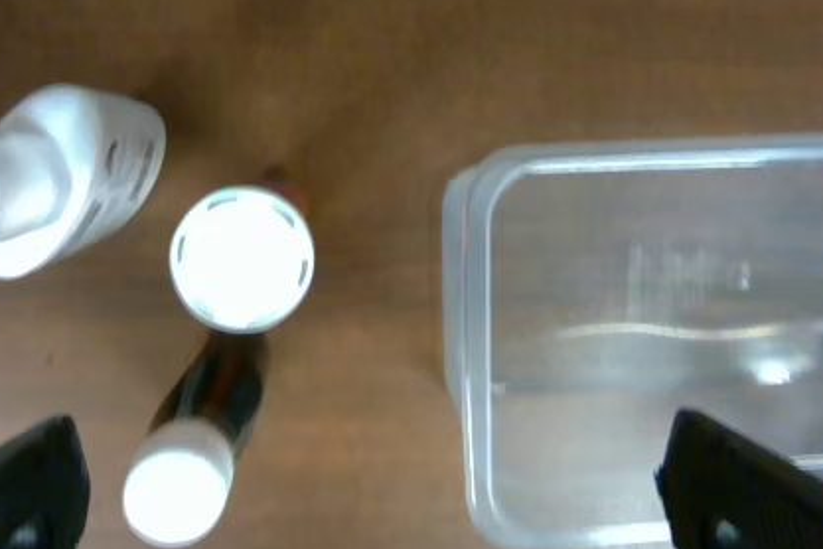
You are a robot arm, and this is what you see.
### Would denying that the white bottle at column 4, row 196 is to the left of the white cap at column 241, row 249 be a mistake?
[1] yes [2] no
1

### Which way, right or left, would the white bottle at column 4, row 196 travel in the picture if someone kicked it straight away from the white cap at column 241, row 249?
[1] left [2] right
1

